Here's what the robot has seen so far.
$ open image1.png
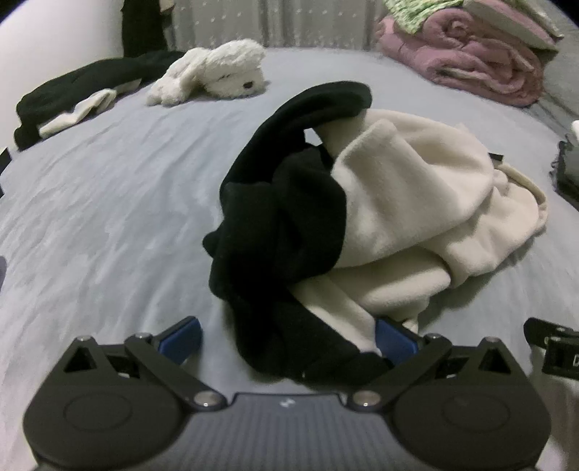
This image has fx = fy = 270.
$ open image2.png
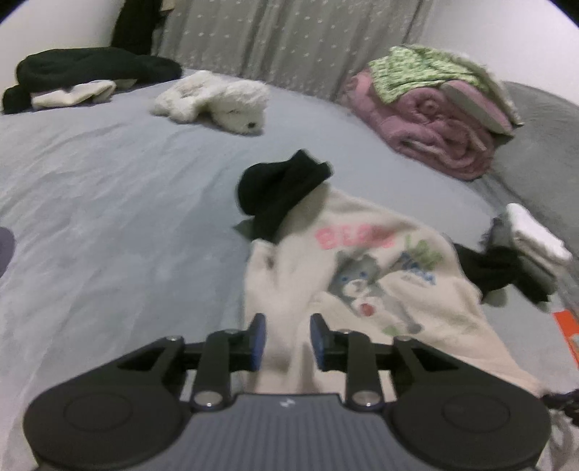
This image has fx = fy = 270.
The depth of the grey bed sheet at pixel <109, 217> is 228 millimetres.
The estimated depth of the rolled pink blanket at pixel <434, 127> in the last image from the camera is 812 millimetres.
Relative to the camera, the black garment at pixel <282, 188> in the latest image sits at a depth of 239 millimetres.
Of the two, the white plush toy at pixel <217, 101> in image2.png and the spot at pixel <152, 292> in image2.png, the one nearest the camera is the spot at pixel <152, 292> in image2.png.
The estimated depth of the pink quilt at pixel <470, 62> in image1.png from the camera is 517 millimetres.
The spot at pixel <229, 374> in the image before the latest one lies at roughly 123 millimetres from the camera.
